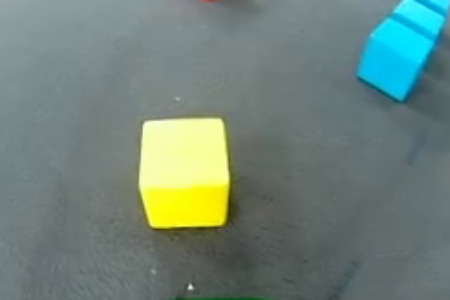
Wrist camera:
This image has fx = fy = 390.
If the yellow cube at pixel 183,182 stays put and the blue cube at pixel 399,50 is nudged so they separate, which way is the blue cube at pixel 399,50 nudged, right or left, as the camera sees it? Answer: Right.
Moving your eyes upward from the bottom of the picture, which do you hit first: the yellow cube at pixel 183,182 or the blue cube at pixel 399,50? Answer: The yellow cube.
Would shifting the blue cube at pixel 399,50 a little to the left in the picture bring it closer to the yellow cube at pixel 183,182 there? Answer: Yes.
